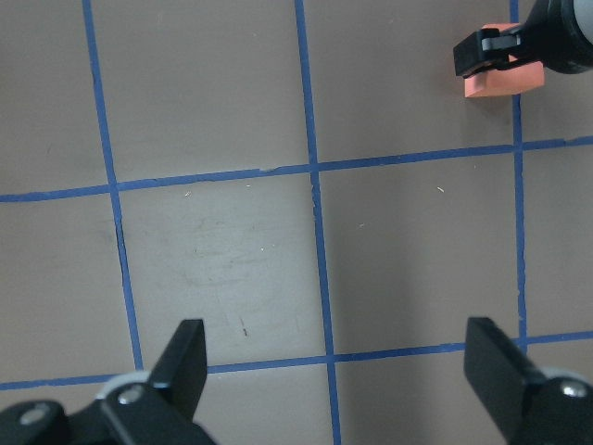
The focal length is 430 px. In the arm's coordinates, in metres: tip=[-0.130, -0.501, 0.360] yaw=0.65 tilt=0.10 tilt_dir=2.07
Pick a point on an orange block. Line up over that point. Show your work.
Orange block: at (515, 81)
Where the gripper would land: (316, 221)
Error right in the image: about 0.203 m
Error up in the image: about 0.146 m
Image right, in the arm's axes = (cos(yaw), sin(yaw)) = (cos(0.65), sin(0.65)) = (0.796, 0.605)
Image up, in the arm's axes = (-sin(yaw), cos(yaw)) = (-0.605, 0.796)
Move = error right * image right + error up * image up = 0.203 * (0.796, 0.605) + 0.146 * (-0.605, 0.796) = (0.073, 0.239) m
Target = tip + move = (-0.130, -0.501) + (0.073, 0.239) = (-0.057, -0.262) m
Distance to move = sqrt(0.073^2 + 0.239^2) = 0.250 m
Lined up before moving (within 0.02 m)? 0.250 >= 0.02, so no
